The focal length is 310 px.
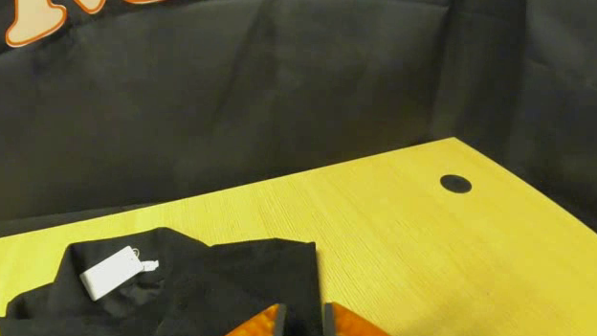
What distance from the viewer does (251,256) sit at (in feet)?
1.058

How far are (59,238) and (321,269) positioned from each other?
15.88 inches

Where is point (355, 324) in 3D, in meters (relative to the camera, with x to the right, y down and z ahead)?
(0.024, 0.076, 0.111)

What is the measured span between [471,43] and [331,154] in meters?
0.377

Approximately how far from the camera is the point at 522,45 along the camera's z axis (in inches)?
20.23

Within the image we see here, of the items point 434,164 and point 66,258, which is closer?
point 66,258

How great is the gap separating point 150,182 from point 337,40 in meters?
0.393

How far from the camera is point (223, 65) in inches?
15.63

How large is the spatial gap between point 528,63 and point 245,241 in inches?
30.23

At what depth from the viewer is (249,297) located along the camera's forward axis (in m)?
0.266

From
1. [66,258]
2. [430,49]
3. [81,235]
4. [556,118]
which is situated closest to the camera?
[66,258]

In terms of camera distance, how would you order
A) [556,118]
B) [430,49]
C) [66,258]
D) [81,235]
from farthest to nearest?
[556,118], [430,49], [81,235], [66,258]

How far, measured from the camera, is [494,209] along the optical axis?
349mm

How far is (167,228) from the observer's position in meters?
0.365

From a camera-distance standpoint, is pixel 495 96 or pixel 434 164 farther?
pixel 495 96

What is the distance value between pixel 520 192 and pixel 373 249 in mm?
273

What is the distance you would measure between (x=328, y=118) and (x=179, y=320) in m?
0.382

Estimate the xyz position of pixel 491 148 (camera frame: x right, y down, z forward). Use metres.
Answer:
(0.465, -0.057, 0.627)

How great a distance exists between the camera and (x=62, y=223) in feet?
1.431

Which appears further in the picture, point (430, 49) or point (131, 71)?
point (430, 49)

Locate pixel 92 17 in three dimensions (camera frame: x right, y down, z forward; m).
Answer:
(-0.303, -0.251, 0.312)

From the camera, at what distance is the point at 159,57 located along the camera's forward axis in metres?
0.373

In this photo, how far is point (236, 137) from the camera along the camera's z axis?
459 millimetres
